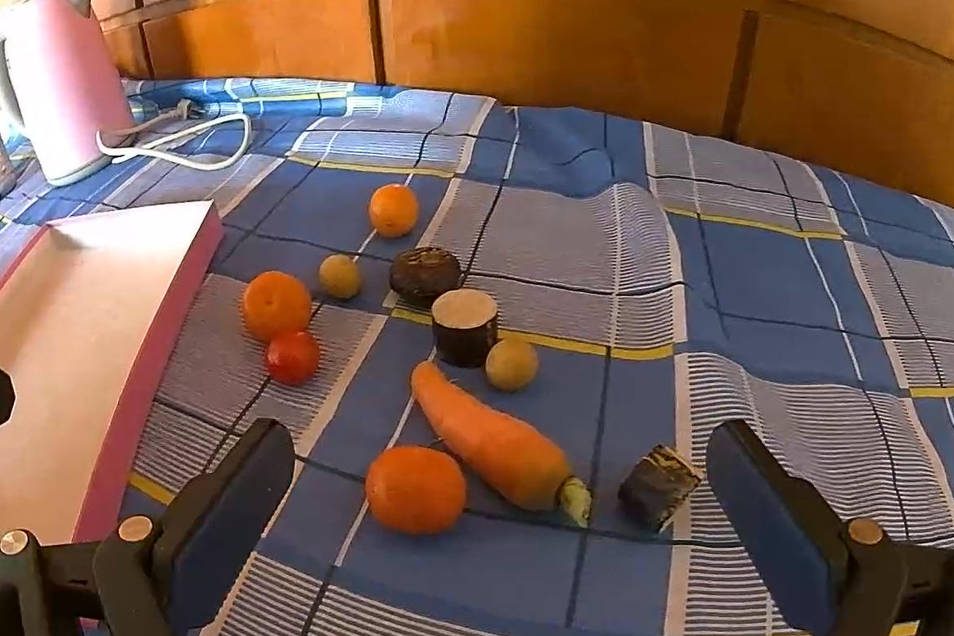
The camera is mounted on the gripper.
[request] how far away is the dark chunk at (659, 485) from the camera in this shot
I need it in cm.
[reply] 17.7 cm
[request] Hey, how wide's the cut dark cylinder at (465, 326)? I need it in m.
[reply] 0.033 m
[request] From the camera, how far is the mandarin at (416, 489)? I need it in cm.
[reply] 17.7 cm
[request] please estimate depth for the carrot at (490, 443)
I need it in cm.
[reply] 20.1 cm
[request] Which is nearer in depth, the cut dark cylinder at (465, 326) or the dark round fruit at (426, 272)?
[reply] The cut dark cylinder
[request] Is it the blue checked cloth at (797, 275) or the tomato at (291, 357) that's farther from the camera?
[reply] The blue checked cloth
